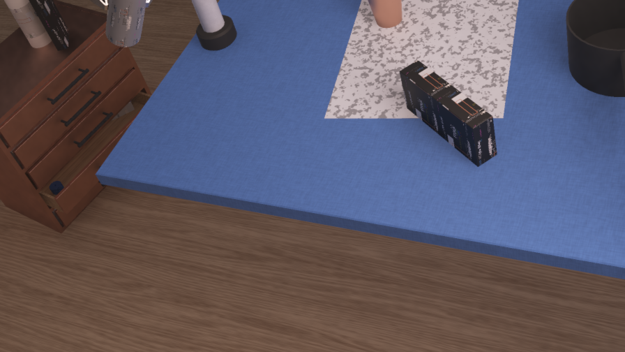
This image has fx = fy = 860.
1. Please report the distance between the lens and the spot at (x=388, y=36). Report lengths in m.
1.55 m
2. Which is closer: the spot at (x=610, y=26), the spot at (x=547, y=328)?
The spot at (x=610, y=26)
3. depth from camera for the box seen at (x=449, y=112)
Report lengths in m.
1.28 m
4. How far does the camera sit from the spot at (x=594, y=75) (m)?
1.31 m
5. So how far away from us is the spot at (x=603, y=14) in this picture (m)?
1.40 m
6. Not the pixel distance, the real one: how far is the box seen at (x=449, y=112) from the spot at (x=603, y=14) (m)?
0.35 m
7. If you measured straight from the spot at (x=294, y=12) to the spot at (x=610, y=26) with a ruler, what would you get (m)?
0.59 m
